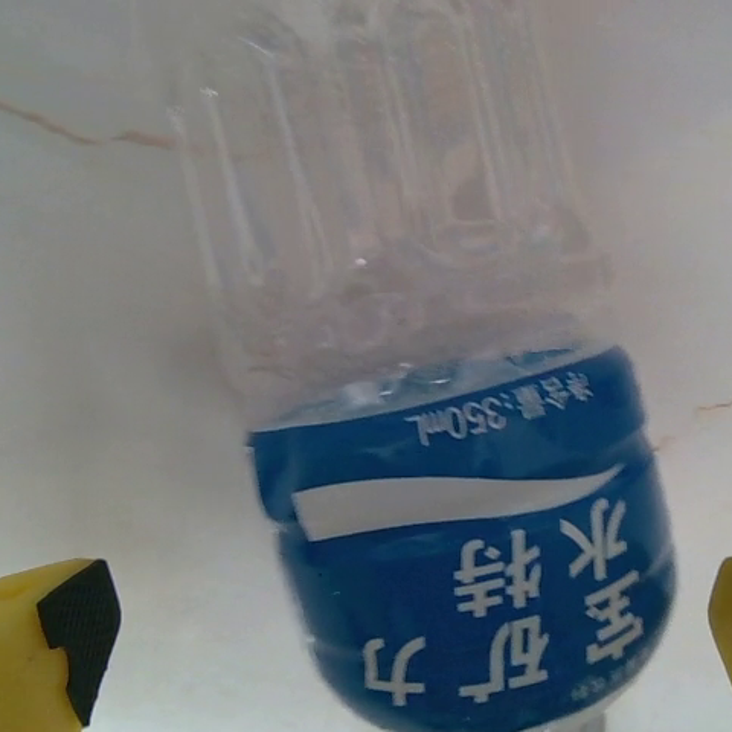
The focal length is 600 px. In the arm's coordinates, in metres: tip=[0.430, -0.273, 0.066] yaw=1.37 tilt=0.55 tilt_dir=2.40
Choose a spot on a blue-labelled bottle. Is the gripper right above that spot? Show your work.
Blue-labelled bottle: at (459, 488)
Where the gripper would land: (411, 588)
Gap right in the picture ≈ 0.000 m
Gap up in the picture ≈ 0.018 m
Picture right, in the arm's axes = (cos(yaw), sin(yaw)) = (cos(1.37), sin(1.37)) = (0.199, 0.980)
Picture up, in the arm's axes = (-sin(yaw), cos(yaw)) = (-0.980, 0.199)
Move = gap right * picture right + gap up * picture up = 0.000 * (0.199, 0.980) + 0.018 * (-0.980, 0.199) = (-0.018, 0.004) m
New position = tip + move = (0.430, -0.273) + (-0.018, 0.004) = (0.412, -0.269) m
Length of the move = sqrt((-0.018)^2 + 0.004^2) = 0.018 m
Lined up (within 0.02 m)? 0.018 < 0.02, so yes
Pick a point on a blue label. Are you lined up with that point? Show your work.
Blue label: at (478, 542)
Where the gripper would land: (411, 588)
Gap right in the picture ≈ 0.003 m
Gap up in the picture ≈ 0.012 m
Picture right, in the arm's axes = (cos(yaw), sin(yaw)) = (cos(1.37), sin(1.37)) = (0.199, 0.980)
Picture up, in the arm's axes = (-sin(yaw), cos(yaw)) = (-0.980, 0.199)
Move = gap right * picture right + gap up * picture up = 0.003 * (0.199, 0.980) + 0.012 * (-0.980, 0.199) = (-0.011, 0.005) m
New position = tip + move = (0.430, -0.273) + (-0.011, 0.005) = (0.419, -0.268) m
Length of the move = sqrt((-0.011)^2 + 0.005^2) = 0.012 m
Lined up (within 0.02 m)? 0.012 < 0.02, so yes
